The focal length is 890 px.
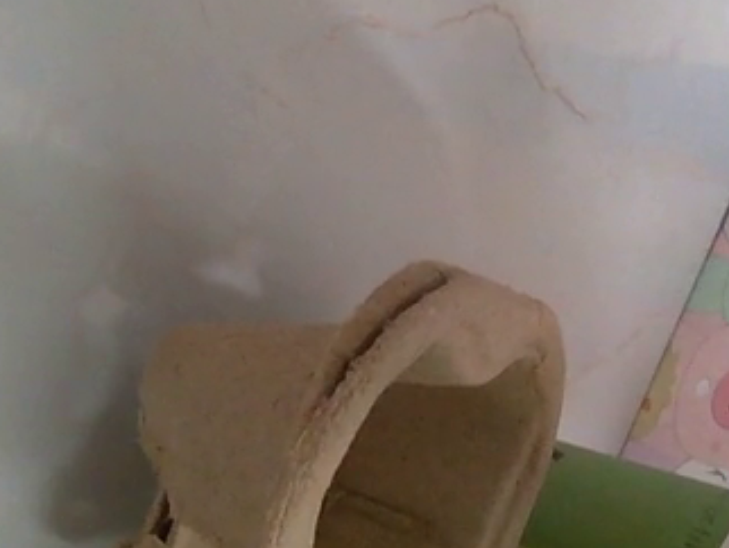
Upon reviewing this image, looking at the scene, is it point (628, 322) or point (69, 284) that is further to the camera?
point (628, 322)

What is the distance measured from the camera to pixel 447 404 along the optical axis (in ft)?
0.62

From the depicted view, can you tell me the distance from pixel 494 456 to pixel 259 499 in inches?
3.35

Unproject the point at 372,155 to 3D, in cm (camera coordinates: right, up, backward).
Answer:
(0.2, 2.7, -21.3)

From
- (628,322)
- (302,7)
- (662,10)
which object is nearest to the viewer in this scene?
(302,7)

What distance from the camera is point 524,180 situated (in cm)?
27.2

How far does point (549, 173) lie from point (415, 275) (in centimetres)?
17.0

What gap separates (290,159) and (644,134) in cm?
18.5

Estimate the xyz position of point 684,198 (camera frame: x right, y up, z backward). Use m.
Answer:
(0.137, 0.032, -0.384)

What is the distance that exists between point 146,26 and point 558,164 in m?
0.16

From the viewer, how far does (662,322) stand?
0.40m

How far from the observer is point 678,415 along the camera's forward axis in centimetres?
40.1

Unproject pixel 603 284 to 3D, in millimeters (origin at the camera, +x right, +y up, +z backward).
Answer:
(91, -4, -338)

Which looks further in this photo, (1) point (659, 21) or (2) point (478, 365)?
(1) point (659, 21)

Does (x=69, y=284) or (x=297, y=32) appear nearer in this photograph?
(x=69, y=284)

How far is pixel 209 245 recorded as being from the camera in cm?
18.0

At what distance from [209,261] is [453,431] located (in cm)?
6.2

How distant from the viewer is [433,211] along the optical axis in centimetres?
23.8

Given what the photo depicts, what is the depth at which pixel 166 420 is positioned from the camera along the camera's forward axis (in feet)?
0.44

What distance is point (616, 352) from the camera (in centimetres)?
36.7

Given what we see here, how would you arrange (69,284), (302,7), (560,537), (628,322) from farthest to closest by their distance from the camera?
(628,322) > (560,537) > (302,7) > (69,284)

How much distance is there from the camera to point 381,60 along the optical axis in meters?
0.21

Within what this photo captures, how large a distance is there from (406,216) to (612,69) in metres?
0.11
